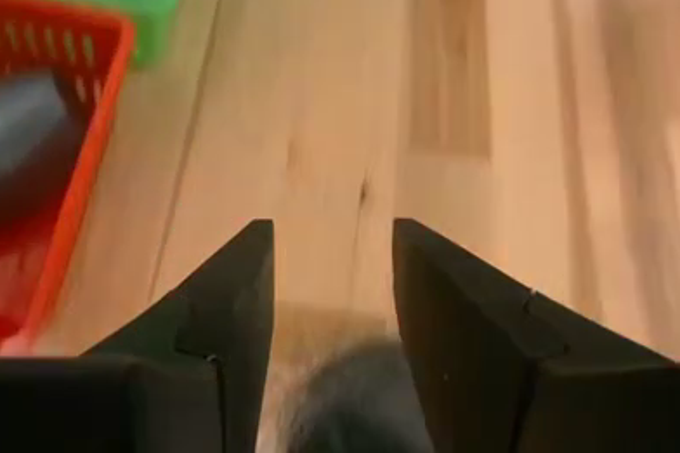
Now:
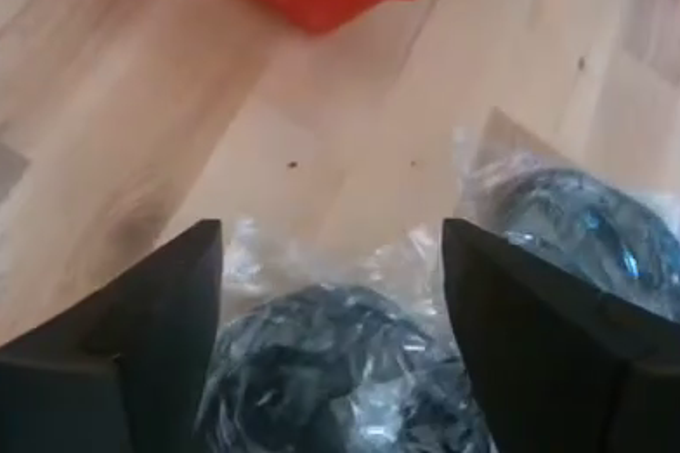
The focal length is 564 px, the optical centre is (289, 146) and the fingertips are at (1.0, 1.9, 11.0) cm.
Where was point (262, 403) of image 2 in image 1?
out of view
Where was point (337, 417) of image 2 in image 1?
out of view
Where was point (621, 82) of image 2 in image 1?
[418, 186]
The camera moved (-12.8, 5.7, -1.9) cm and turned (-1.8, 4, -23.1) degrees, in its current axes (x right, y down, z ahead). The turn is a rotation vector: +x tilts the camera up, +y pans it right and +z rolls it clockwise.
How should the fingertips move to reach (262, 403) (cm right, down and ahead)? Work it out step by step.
Same point in image 1: out of view, so can't triangulate
Depth: about 14.2 cm
Right of the camera = (x - centre x) * depth / focal length = (262 - 289) * 14.2 / 564 = -0.7 cm
Down from the camera = (y - centre y) * depth / focal length = (403 - 146) * 14.2 / 564 = 6.5 cm
From the fingertips = (right, down, depth) - fingertips = (-0.7, 6.5, 14.2) - (1.0, 1.9, 11.0) = (-1.7, 4.6, 3.2) cm
Between the fingers? no
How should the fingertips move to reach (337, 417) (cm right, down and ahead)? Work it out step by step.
Same point in image 1: out of view, so can't triangulate
Depth: about 14.3 cm
Right of the camera = (x - centre x) * depth / focal length = (337 - 289) * 14.3 / 564 = 1.2 cm
Down from the camera = (y - centre y) * depth / focal length = (417 - 146) * 14.3 / 564 = 6.9 cm
From the fingertips = (right, down, depth) - fingertips = (1.2, 6.9, 14.3) - (1.0, 1.9, 11.0) = (0.2, 5.0, 3.3) cm
Between the fingers? no
